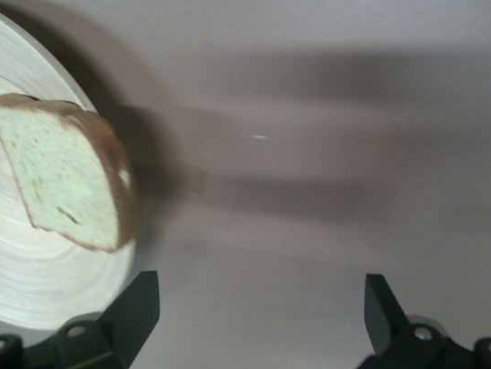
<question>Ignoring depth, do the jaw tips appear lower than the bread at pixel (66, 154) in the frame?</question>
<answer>Yes.</answer>
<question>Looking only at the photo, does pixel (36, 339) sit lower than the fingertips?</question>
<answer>Yes.</answer>
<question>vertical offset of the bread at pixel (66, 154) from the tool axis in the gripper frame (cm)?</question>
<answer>Up 5.1cm.</answer>
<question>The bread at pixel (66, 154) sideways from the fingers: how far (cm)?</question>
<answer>Left 13.6cm.</answer>
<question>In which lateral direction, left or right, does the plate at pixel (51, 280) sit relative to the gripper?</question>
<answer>Left.</answer>
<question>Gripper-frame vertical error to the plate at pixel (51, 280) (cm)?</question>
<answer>Down 8.0cm.</answer>
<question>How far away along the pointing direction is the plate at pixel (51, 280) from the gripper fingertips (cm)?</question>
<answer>16.3cm.</answer>
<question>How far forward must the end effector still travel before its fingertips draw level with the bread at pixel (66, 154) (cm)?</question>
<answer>7.6cm.</answer>
